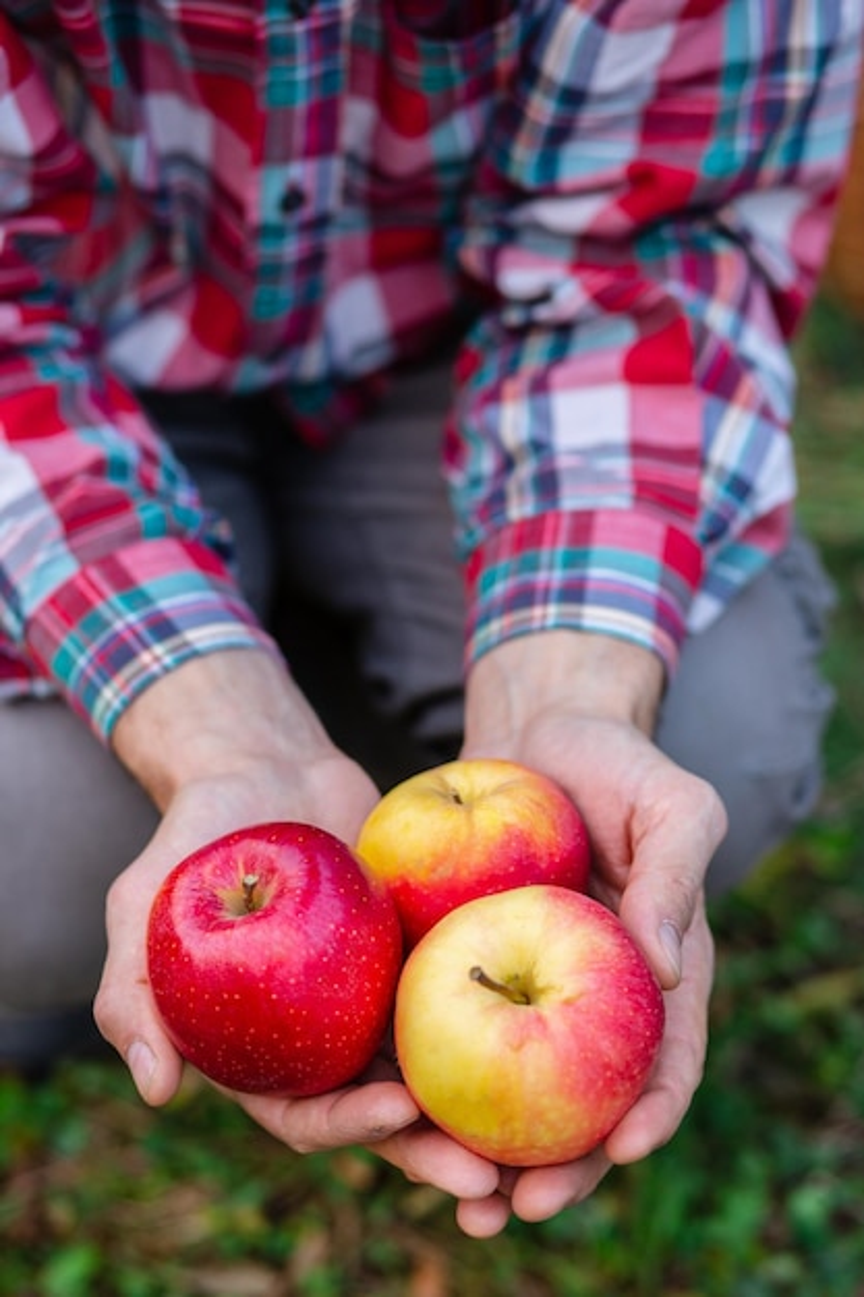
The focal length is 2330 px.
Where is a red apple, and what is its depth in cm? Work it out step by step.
Pixel: (527, 1024)
Edge pixels: (506, 1165), (548, 887)
Size in pixels = √((548 − 506)² + (1165 − 887)²) = 281 px
Actual size ≈ 7.6 cm
Distance = focal length × actual size ÷ size in pixels = 2330 × 7.6 ÷ 281 = 63.0 cm
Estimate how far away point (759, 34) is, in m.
0.798
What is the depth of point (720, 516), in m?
0.826
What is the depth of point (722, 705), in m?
0.835
